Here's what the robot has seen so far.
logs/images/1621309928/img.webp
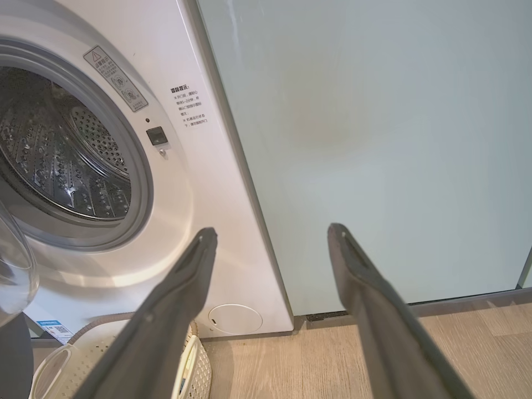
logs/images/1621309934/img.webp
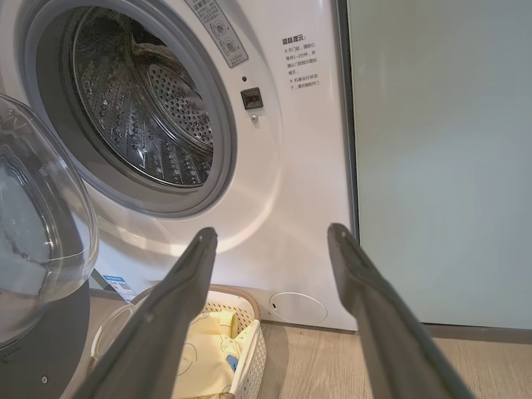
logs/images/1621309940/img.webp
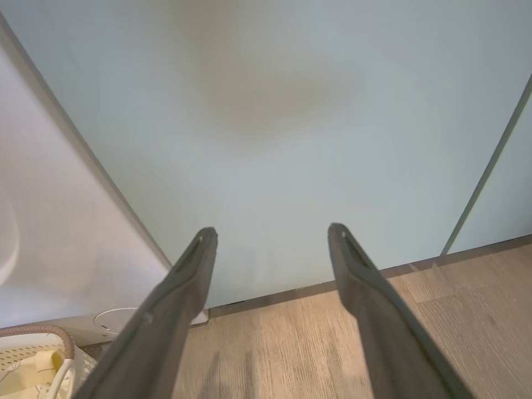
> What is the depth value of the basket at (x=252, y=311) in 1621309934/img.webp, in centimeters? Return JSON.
{"estimate_cm": 49.4}
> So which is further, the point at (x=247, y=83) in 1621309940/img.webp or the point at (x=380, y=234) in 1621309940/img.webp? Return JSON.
{"estimate": "point at (x=380, y=234) in 1621309940/img.webp"}
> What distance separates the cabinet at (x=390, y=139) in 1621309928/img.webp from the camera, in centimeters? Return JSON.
{"estimate_cm": 31.8}
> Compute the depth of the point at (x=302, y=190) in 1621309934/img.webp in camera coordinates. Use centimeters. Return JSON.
{"estimate_cm": 33.4}
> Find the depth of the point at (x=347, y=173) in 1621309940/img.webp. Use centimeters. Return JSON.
{"estimate_cm": 28.2}
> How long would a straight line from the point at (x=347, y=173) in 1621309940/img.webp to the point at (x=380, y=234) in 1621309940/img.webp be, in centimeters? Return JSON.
{"estimate_cm": 14.3}
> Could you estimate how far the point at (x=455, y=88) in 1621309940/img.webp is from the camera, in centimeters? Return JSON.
{"estimate_cm": 23.1}
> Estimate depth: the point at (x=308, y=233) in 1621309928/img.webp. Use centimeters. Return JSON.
{"estimate_cm": 40.8}
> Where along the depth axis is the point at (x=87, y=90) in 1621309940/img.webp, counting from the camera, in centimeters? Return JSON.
{"estimate_cm": 18.6}
